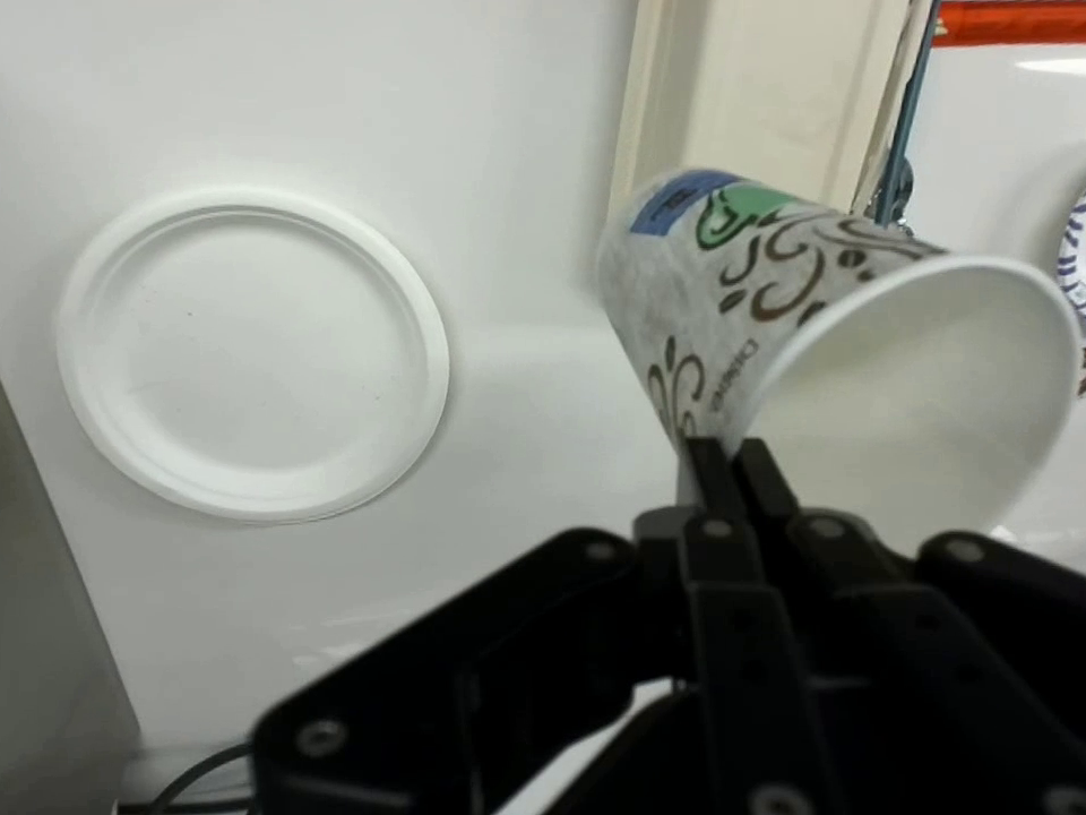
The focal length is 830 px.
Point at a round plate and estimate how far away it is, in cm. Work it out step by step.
Location: (252, 337)
Edges: (58, 354), (447, 354)
Apparent span = 447 - 58 = 389 px
True span ≈ 22.5 cm
Depth = focal length * true span / apparent span = 830 * 22.5 / 389 = 48.0 cm
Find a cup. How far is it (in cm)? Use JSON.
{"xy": [861, 403], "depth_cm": 22.6}
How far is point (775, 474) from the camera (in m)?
0.15
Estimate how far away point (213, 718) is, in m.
0.65
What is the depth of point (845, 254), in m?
0.17
